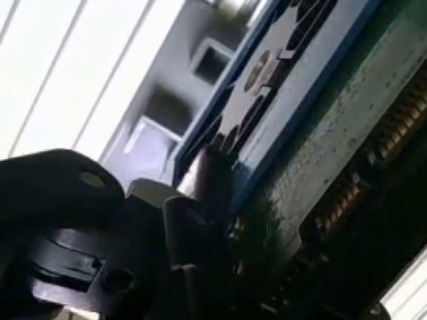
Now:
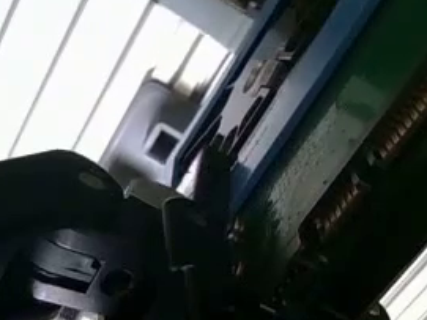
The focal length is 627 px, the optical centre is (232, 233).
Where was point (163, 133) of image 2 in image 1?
[210, 50]
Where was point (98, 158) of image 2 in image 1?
[135, 88]
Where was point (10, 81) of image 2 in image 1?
[45, 4]
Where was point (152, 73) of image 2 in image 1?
out of view
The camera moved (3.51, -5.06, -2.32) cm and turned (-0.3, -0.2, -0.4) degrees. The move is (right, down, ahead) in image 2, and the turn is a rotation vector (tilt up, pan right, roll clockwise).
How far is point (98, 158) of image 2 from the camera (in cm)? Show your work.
Same point in image 1: (135, 88)
Lens distortion: small
Without the rotation = (135, 88) rotated by (0.3, 0.2, 0.4) degrees = (138, 84)
Disparity in y = 84 − 158 = -74 px
Pixels from centre = 84 − 233 = -149 px
Depth = (focal length × move down − pixels from centre × move ahead) / disparity = (627 × (-5.06) − (-149) × (-2.32)) / (-74) = (-3172.62 − 345.68) / (-74) = -3518.3 / (-74) = 47.5 cm
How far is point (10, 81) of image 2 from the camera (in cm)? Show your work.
Same point in image 1: (45, 4)
Lens distortion: small
Without the rotation = (45, 4) rotated by (0.3, 0.2, 0.4) degrees = (49, -1)
Disparity in y = -1 − 81 = -82 px
Pixels from centre = -1 − 233 = -234 px
Depth = (focal length × move down − pixels from centre × move ahead) / disparity = (627 × (-5.06) − (-234) × (-2.32)) / (-82) = (-3172.62 − 542.88) / (-82) = -3715.5 / (-82) = 45.3 cm
